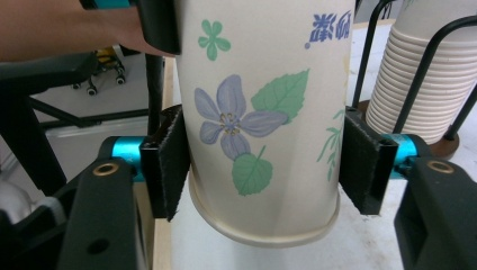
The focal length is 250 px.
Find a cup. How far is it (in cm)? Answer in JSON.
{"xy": [263, 59], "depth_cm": 6.7}
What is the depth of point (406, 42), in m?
0.193
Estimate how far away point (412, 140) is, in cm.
8.4
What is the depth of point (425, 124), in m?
0.217
